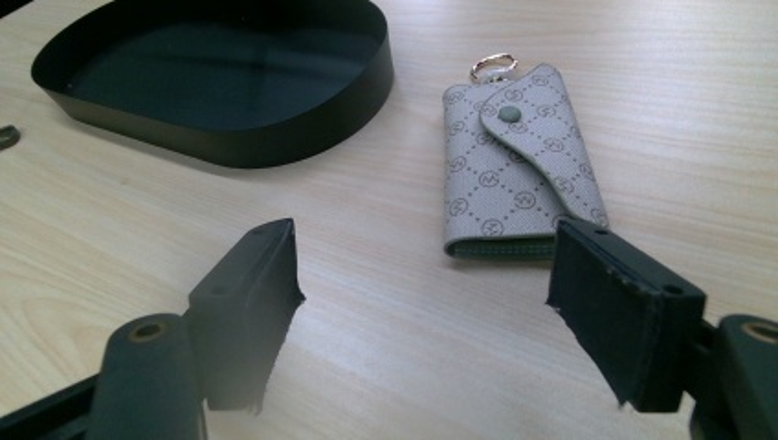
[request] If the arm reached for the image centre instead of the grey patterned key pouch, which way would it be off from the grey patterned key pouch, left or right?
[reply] left
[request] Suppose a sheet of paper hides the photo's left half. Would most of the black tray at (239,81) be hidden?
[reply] yes
